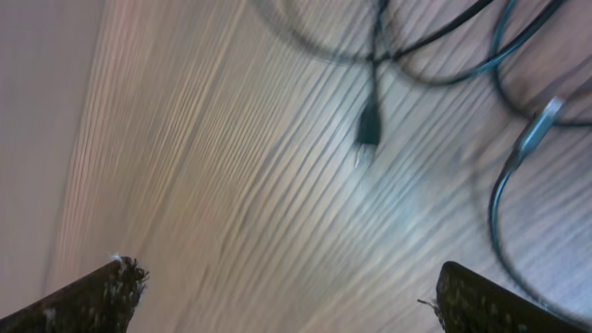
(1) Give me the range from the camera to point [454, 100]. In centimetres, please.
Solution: ~19.8 centimetres
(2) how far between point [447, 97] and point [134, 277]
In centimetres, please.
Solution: ~20.2 centimetres
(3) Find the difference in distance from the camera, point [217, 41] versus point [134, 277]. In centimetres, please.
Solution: ~18.2 centimetres
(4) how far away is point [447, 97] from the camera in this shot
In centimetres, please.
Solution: ~19.9 centimetres
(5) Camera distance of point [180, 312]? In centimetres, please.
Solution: ~36.6 centimetres
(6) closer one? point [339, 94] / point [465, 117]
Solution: point [465, 117]
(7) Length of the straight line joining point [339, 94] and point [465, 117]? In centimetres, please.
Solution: ~8.9 centimetres
